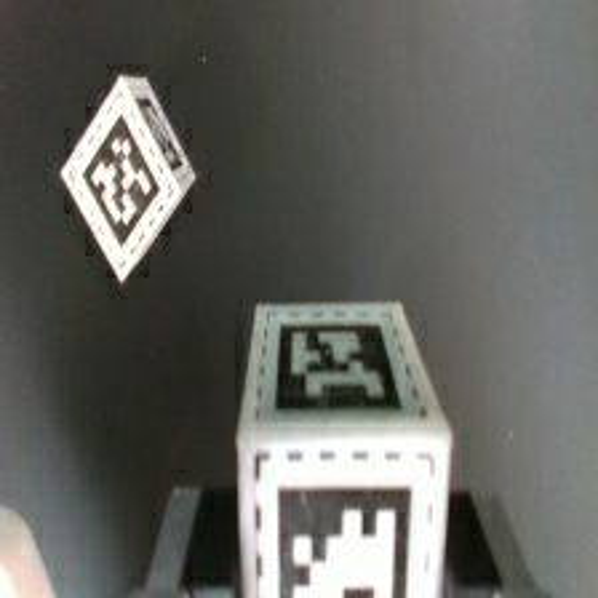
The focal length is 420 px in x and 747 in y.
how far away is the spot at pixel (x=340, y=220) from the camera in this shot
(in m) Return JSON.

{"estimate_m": 0.191}

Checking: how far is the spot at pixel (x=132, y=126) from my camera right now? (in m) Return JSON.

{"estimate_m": 0.150}

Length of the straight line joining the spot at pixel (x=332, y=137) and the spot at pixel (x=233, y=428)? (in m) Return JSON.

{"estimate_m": 0.089}

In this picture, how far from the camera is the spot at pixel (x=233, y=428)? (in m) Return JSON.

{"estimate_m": 0.201}

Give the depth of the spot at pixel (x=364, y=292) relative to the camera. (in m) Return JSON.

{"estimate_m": 0.197}

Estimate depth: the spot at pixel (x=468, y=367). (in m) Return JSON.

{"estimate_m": 0.206}

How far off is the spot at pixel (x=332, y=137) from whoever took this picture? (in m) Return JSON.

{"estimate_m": 0.185}

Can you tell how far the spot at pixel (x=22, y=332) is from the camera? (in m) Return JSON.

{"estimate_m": 0.188}

